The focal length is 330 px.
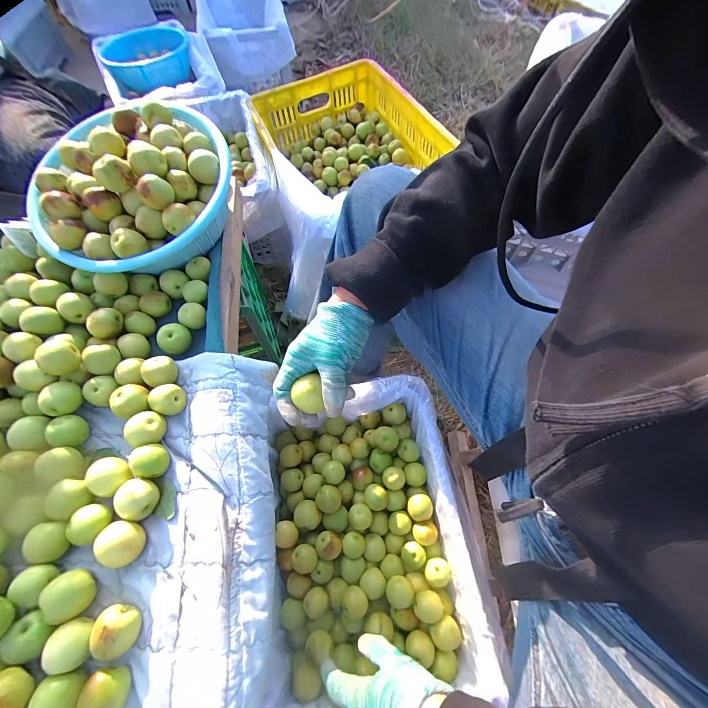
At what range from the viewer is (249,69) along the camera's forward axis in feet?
3.830

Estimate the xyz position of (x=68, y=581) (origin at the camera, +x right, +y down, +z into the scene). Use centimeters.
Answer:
(-25.7, 20.6, 29.6)

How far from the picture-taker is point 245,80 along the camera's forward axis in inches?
47.01

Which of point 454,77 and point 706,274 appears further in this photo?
point 454,77

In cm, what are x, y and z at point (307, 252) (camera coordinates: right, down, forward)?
(-9.1, -19.9, 64.9)

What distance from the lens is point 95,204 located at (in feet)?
1.358

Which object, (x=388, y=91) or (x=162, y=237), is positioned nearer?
(x=162, y=237)

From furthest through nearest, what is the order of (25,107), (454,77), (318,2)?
1. (318,2)
2. (454,77)
3. (25,107)

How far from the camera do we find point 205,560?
315 mm

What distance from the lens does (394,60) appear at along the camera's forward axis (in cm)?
134.8

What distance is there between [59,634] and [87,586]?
0.034 meters

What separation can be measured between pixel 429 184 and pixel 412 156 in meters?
0.661

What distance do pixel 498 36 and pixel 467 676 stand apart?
2289mm

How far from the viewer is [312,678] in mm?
429

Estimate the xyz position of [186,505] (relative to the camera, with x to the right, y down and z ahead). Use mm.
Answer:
(-175, 158, 341)

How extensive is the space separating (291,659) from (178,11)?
8.597 feet

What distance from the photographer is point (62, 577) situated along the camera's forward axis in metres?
0.297

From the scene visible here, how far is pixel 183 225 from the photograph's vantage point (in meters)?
0.415

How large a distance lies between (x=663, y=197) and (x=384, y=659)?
41.6cm

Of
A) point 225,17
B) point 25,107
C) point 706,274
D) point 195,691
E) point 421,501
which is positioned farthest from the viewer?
point 225,17

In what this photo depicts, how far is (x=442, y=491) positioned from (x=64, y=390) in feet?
1.587

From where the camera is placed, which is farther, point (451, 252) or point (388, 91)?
point (388, 91)

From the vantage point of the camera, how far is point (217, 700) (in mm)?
267
